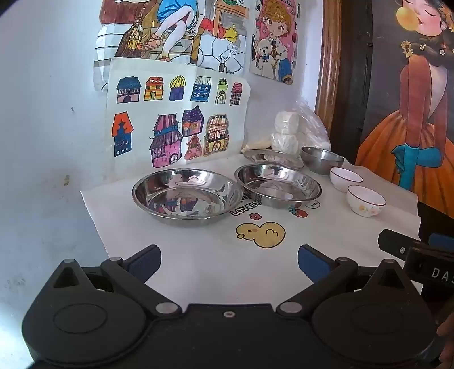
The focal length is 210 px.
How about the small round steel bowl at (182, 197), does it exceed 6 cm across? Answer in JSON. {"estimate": true}
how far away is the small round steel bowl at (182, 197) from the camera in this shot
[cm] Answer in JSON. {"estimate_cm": 33.1}
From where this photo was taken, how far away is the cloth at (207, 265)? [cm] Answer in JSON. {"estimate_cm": 21.8}
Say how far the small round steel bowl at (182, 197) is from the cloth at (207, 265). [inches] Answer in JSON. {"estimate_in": 5.6}
